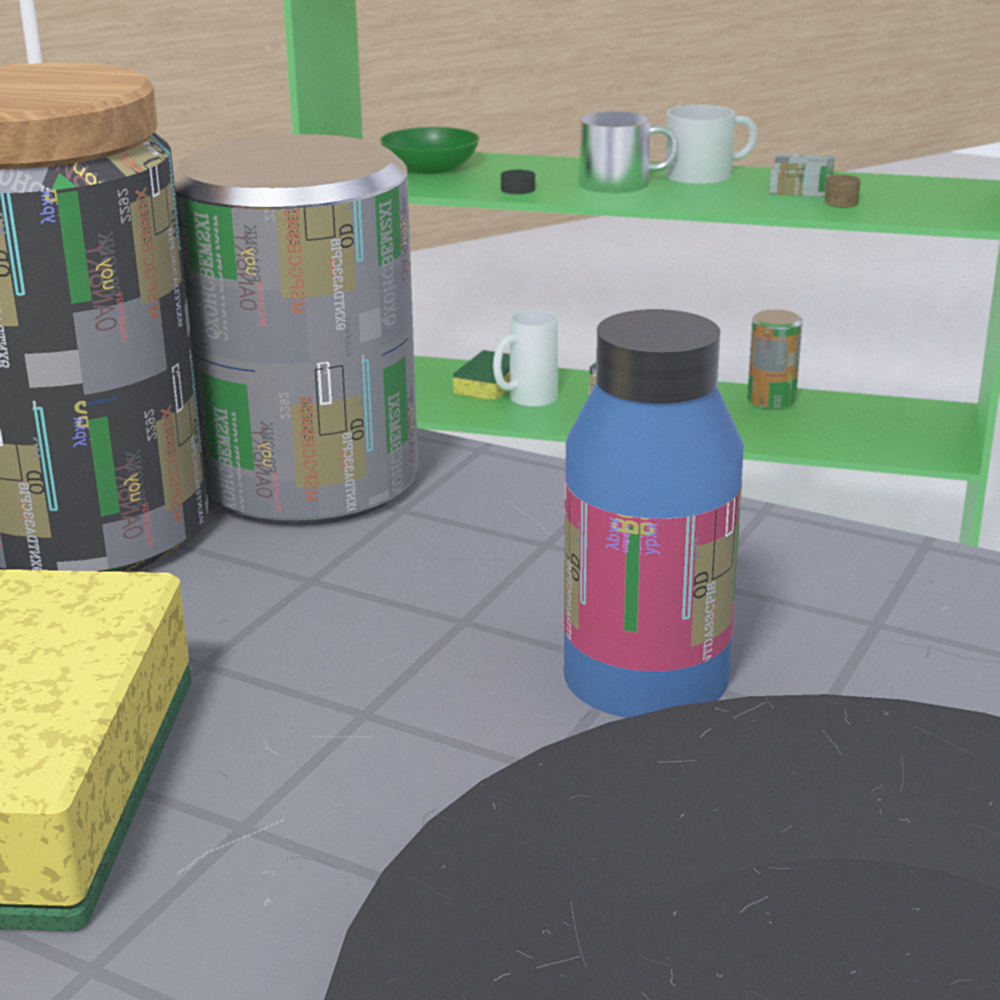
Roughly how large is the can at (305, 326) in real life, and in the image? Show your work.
Real size ≈ 12.6 cm
Edge pixels: (286, 135), (326, 522)
Apparent size = √((326 - 286)² + (522 - 135)²) = 389 px
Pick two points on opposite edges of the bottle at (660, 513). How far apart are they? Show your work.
Real size ≈ 4.3 cm
Edge pixels: (565, 512), (739, 514)
Apparent size = √((739 - 565)² + (514 - 512)²) = 174 px
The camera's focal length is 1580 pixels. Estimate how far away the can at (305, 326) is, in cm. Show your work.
Depth = focal length · real size / apparent size = 1580 · 12.6 / 389 = 51.2 cm
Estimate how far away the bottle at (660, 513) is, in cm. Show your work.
Depth = focal length · real size / apparent size = 1580 · 4.3 / 174 = 39.0 cm
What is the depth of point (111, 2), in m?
3.207
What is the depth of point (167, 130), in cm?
336.8
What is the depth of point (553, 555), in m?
0.486
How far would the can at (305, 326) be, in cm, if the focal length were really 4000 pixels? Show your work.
Depth = focal length · real size / apparent size = 4000 · 12.6 / 389 = 129.6 cm
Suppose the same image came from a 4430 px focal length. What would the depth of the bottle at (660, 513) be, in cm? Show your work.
Depth = focal length · real size / apparent size = 4430 · 4.3 / 174 = 109.5 cm
